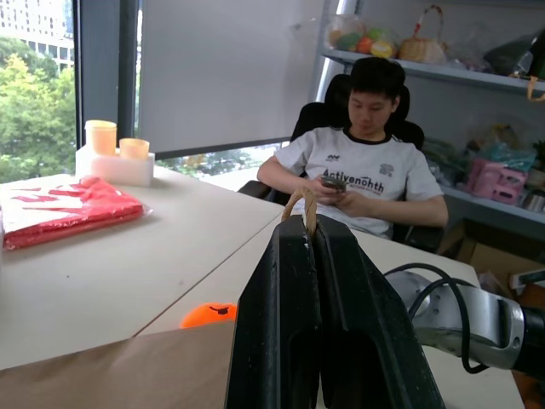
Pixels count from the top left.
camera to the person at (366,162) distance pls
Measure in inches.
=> Roughly 43.3 in.
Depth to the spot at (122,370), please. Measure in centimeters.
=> Roughly 26.2 cm.
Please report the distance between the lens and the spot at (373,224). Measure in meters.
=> Roughly 1.045 m.
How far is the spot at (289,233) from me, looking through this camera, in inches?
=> Roughly 3.2 in.
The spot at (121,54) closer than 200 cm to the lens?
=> Yes.
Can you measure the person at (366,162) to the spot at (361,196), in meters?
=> Roughly 0.135 m.
